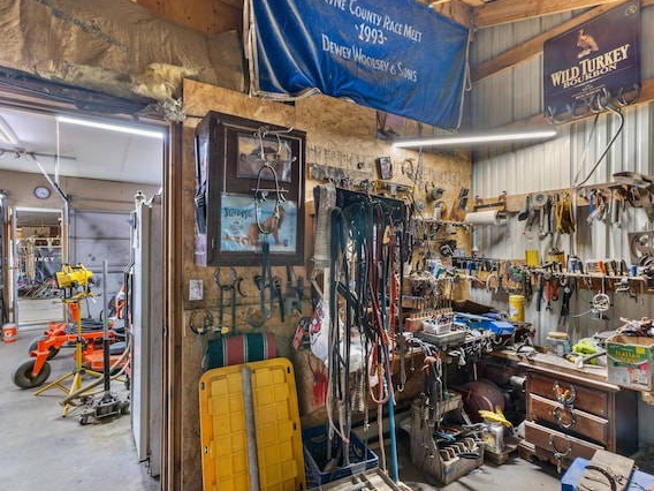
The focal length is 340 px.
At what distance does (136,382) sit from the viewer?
119 inches

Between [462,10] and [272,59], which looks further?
[462,10]

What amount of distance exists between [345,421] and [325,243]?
1.14m

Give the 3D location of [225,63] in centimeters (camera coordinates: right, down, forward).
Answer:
(-70, -125, 243)

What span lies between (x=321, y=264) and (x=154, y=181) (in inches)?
329

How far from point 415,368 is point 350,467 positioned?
50.5 inches

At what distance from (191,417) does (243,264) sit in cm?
109

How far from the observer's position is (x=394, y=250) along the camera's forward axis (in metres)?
2.15

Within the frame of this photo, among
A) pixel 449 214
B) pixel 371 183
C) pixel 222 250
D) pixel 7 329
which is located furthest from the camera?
pixel 7 329

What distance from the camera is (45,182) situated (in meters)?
7.88

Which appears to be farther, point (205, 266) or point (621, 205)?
point (621, 205)

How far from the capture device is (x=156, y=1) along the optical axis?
2.33 metres

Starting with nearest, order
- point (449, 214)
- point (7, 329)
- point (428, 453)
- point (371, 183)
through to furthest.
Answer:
point (428, 453) < point (371, 183) < point (449, 214) < point (7, 329)

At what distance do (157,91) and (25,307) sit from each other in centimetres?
1197

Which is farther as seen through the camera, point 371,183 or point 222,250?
point 371,183

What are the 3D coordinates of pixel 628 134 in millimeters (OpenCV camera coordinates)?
(2546, -937, 2813)

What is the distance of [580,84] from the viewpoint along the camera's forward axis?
3.06 m

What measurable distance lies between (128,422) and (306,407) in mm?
2199

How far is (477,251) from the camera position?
12.6ft

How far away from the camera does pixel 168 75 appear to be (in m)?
2.22

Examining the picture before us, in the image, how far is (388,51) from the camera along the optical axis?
9.82 feet

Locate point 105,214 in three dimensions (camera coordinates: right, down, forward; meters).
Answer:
(-5.37, -0.73, 8.59)

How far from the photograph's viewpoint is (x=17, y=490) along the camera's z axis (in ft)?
8.13
